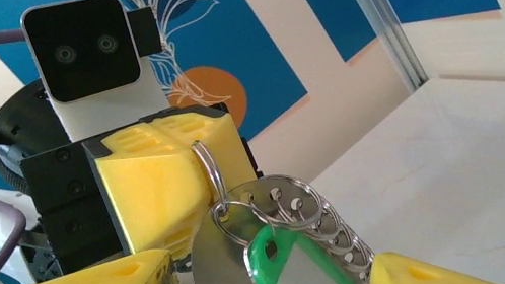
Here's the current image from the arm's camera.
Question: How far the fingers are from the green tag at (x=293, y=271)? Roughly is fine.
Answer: 1 centimetre.

